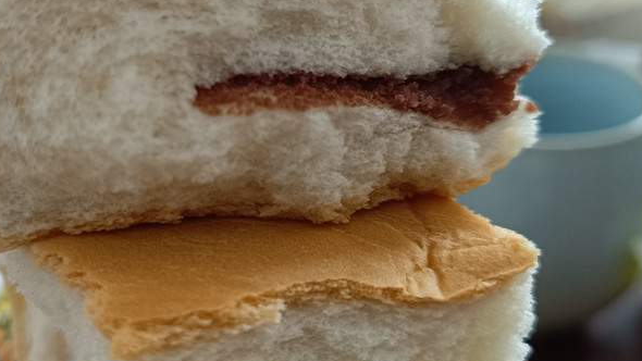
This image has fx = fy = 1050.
* **the golden bread crust at (275, 270) actual length:** 2.8 inches.
